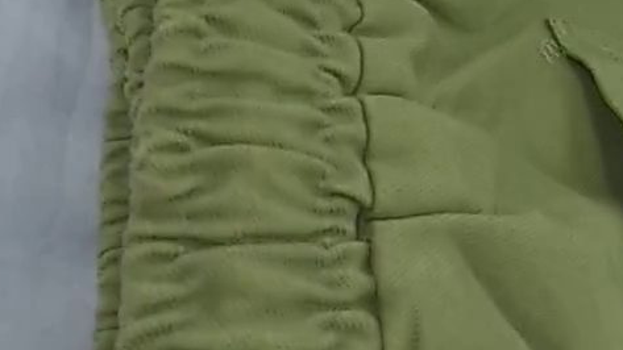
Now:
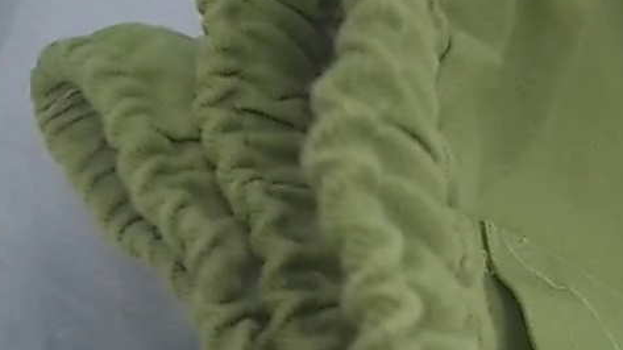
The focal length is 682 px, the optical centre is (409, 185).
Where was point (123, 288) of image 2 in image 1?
hidden
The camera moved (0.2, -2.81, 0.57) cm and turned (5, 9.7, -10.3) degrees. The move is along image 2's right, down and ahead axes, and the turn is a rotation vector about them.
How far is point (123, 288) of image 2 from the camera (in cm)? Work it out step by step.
In image 1: hidden, so can't triangulate
Estimated depth ~ 11.3 cm
